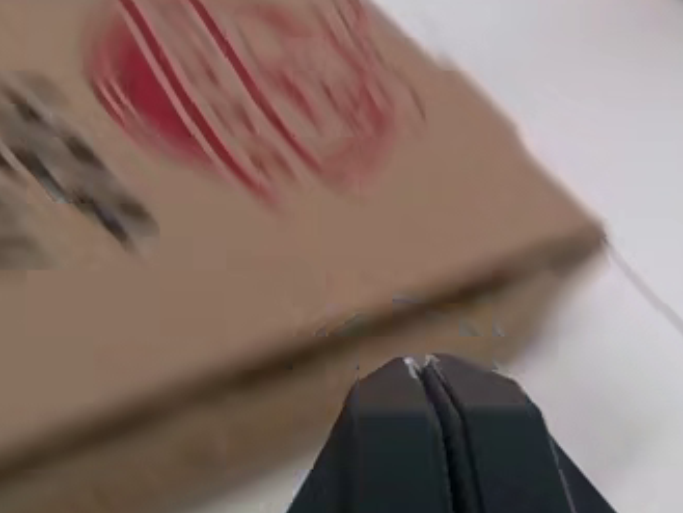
the spot at 331,102 vs the spot at 254,237 farther: the spot at 331,102
Distance (the spot at 202,235, the spot at 254,237): 9 millimetres
shallower of the spot at 140,65 and the spot at 32,239: the spot at 32,239
camera range to the spot at 202,235: 140 millimetres
the spot at 549,275 depth value: 177 millimetres
estimated depth of the spot at 275,163: 160 millimetres
